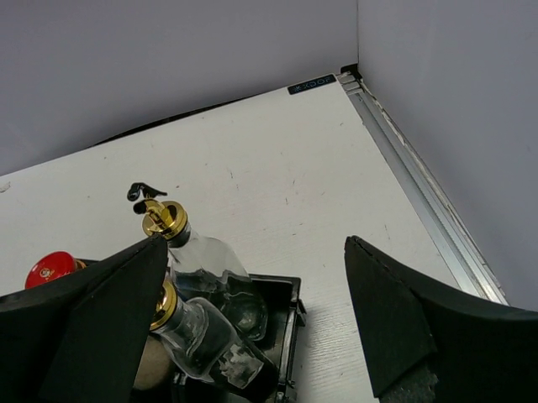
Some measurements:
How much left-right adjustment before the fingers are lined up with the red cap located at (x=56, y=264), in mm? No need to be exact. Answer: 268 mm left
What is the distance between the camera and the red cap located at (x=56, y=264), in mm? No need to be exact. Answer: 420 mm
